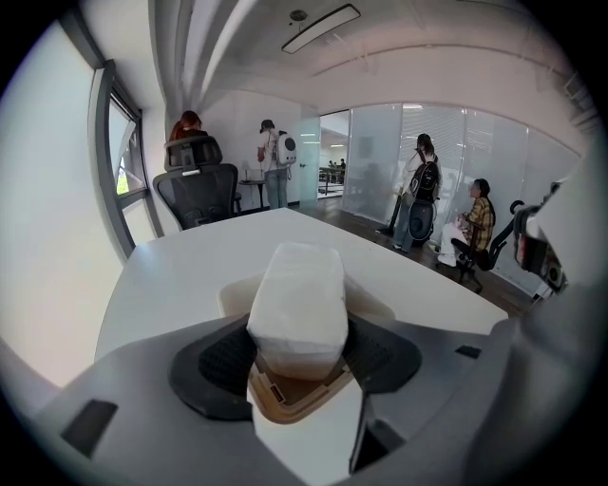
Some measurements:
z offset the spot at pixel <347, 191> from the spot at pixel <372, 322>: 3046 mm
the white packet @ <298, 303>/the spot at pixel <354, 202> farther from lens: The spot at pixel <354, 202>
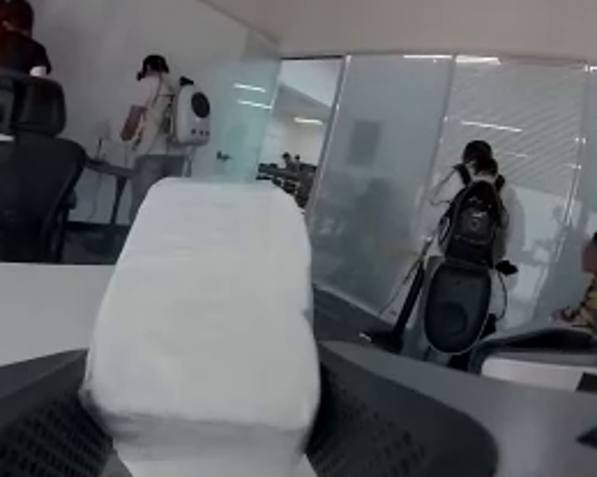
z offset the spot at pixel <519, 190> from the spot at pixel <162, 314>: 2465 mm
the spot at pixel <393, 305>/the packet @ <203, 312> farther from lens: The spot at pixel <393, 305>
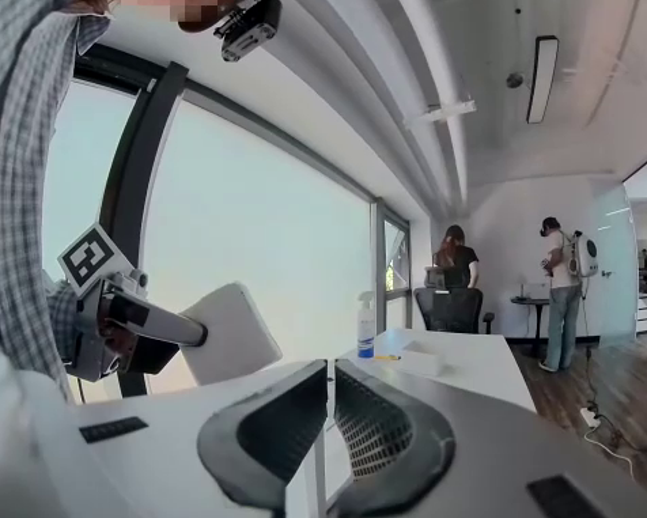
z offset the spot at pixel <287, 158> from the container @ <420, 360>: 572 mm
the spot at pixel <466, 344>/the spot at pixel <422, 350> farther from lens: The spot at pixel <466, 344>
